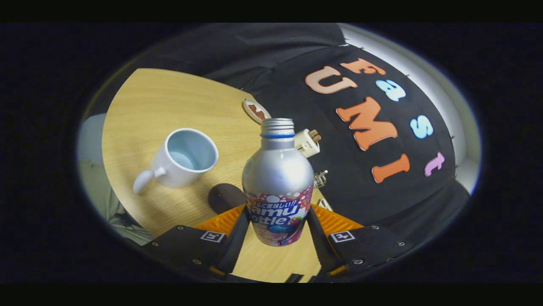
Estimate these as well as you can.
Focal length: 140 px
Q1. Quick one: is the bottle under 12 cm wide?
[A] No [B] Yes
A1. B

Q2. Next: the wooden table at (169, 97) or the bottle, which is closer to the camera?
[A] the bottle [B] the wooden table
A2. A

Q3. how far is it the wooden table to the bottle at (278, 187)
[A] 110.2 cm [B] 65.3 cm [C] 38.7 cm [D] 22.9 cm
A3. C

